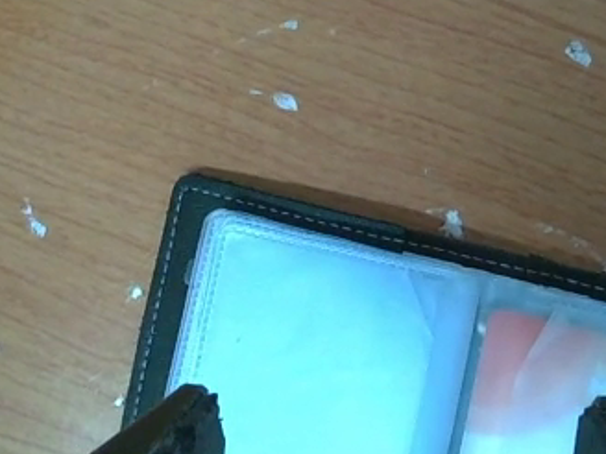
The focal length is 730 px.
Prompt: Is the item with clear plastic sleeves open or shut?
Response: Open

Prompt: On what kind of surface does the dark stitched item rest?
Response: It rests on a surface with a brown wood-grain finish.

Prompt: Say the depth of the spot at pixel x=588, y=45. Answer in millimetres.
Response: 150

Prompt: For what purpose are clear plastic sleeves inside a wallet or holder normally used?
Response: They are normally used to hold and protect cards, photographs or documents while keeping them visible.

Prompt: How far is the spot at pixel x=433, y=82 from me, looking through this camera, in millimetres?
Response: 161

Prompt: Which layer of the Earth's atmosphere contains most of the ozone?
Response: The stratosphere

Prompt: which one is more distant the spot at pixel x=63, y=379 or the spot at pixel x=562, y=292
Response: spot at pixel x=63, y=379

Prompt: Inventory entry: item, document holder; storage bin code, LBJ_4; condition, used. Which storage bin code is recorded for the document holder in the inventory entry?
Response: The recorded storage bin code is LBJ_4.

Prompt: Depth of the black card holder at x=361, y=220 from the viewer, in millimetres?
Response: 163

